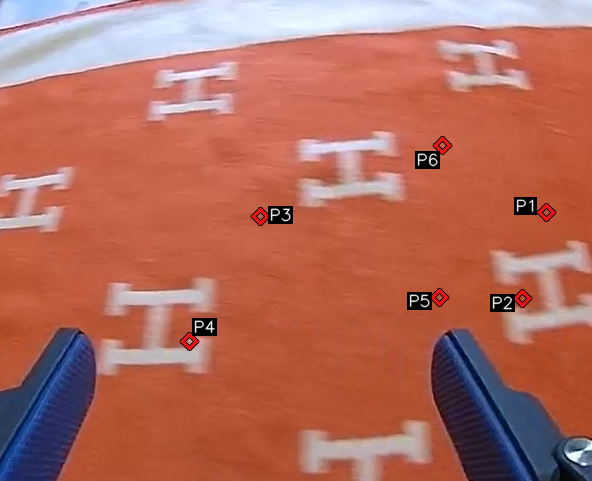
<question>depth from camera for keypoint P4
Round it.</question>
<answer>23 cm.</answer>
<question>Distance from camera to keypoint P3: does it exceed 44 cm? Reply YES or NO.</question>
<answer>NO.</answer>
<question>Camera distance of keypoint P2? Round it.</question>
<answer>23 cm.</answer>
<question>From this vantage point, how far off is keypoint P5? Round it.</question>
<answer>23 cm.</answer>
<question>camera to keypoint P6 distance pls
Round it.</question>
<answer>27 cm.</answer>
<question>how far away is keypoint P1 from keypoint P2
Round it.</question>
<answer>5 cm.</answer>
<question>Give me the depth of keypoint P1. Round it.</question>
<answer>25 cm.</answer>
